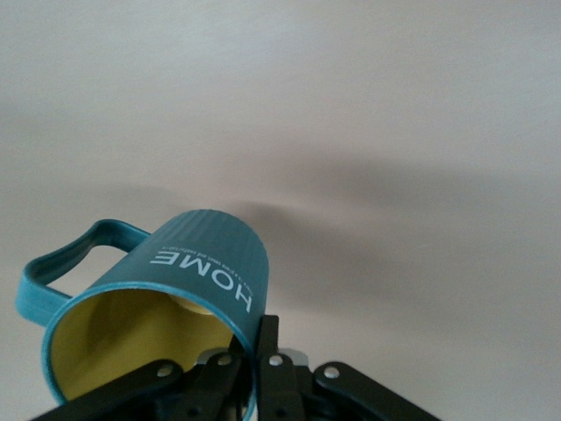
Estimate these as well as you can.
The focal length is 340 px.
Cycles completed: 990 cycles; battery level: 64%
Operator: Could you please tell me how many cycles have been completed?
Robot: 990 cycles have been completed.
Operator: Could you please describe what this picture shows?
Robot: A black gripper is holding the rim of a teal mug with a yellow inside, which is tipped over against a plain, pale surface.
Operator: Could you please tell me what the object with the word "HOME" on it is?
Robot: A mug
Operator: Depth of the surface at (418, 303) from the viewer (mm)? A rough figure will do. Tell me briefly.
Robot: About 326 mm from the camera.
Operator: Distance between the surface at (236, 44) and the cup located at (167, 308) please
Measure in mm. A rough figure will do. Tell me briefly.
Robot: They're about 194 mm apart.
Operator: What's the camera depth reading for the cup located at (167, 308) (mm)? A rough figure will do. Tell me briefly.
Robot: Around 199 mm.
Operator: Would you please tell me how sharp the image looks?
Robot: Slightly soft and grainy
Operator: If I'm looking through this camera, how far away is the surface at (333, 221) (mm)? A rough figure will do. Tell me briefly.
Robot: It's 301 mm away.
